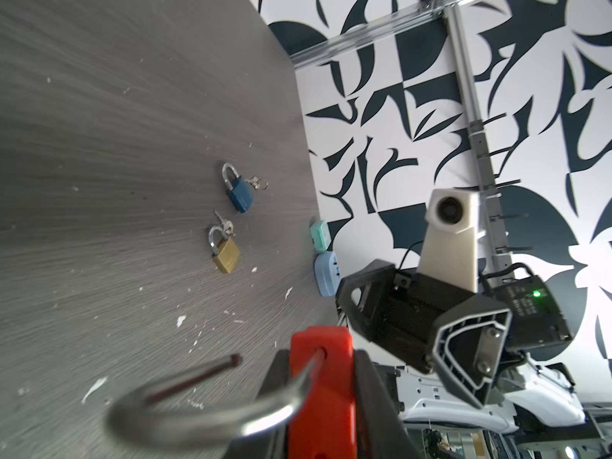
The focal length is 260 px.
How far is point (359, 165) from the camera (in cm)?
76.9
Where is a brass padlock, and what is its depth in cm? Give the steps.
Position in the image: (227, 251)
Opposite edges: (211, 228), (234, 268)
Apparent size = √((234 - 211)² + (268 - 228)²) = 46 px
True size ≈ 5.3 cm
Depth = focal length × true size / apparent size = 260 × 5.3 / 46 = 30.0 cm
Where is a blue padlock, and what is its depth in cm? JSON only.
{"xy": [240, 192], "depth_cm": 35.0}
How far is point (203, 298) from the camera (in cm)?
27.2
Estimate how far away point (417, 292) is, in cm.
21.5
